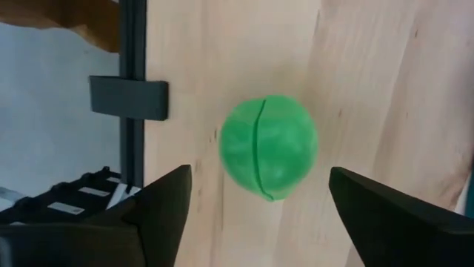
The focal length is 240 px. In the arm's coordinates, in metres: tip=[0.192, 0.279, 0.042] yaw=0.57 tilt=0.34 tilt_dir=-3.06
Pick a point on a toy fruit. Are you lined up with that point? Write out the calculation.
Toy fruit: pixel (269, 145)
Where the gripper would land: (258, 176)
Offset right in the image ≈ 0.005 m
Offset up in the image ≈ 0.016 m
Image right, in the arm's axes = (cos(yaw), sin(yaw)) = (cos(0.57), sin(0.57)) = (0.842, 0.540)
Image up, in the arm's axes = (-sin(yaw), cos(yaw)) = (-0.540, 0.842)
Move = offset right * image right + offset up * image up = 0.005 * (0.842, 0.540) + 0.016 * (-0.540, 0.842) = (-0.004, 0.016) m
Target = tip + move = (0.192, 0.279) + (-0.004, 0.016) = (0.188, 0.295) m
Distance to move = sqrt((-0.004)^2 + 0.016^2) = 0.016 m
Lined up (within 0.02 m)? 0.016 < 0.02, so yes
